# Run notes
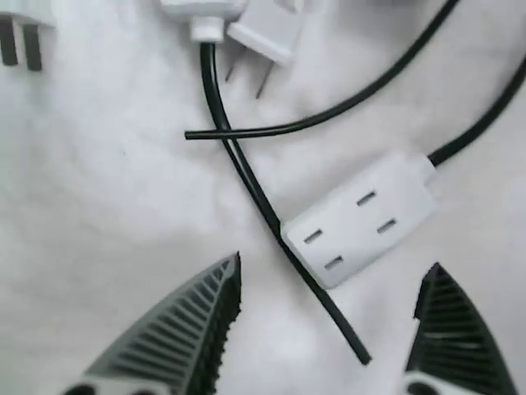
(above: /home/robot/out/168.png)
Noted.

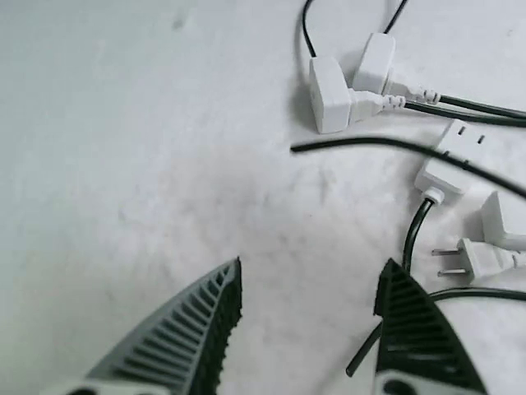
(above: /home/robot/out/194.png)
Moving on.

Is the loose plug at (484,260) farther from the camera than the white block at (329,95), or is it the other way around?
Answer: the white block
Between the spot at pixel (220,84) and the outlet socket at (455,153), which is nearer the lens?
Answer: the outlet socket at (455,153)
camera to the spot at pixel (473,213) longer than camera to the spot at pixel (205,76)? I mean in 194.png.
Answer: no
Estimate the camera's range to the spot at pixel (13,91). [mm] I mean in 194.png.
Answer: 314 mm
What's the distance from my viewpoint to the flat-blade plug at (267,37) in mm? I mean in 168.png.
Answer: 121 mm
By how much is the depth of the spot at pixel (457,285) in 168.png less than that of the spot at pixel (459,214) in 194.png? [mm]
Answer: 121 mm
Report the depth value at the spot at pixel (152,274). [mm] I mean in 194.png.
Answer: 222 mm
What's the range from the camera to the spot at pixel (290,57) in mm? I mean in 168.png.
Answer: 123 mm
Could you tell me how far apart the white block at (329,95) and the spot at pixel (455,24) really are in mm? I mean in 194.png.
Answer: 151 mm
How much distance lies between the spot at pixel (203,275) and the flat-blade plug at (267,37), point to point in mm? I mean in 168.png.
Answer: 78 mm
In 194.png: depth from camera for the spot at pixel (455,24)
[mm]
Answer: 304 mm
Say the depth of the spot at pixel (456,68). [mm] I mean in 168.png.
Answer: 132 mm
